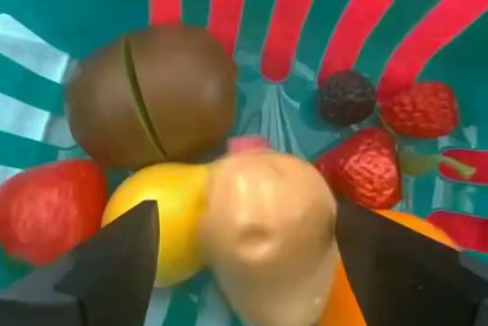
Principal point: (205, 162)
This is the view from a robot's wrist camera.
In the camera's frame, with x right, y down, z forward, what is the (x, y, z) position of the tan potato in metres?
[0.018, 0.021, 0.104]
Measured from the gripper fingertips, where does the brown kiwi sit? Use metres and the camera axes x right, y down, z forward, and give x, y, z.
[-0.028, -0.040, 0.019]
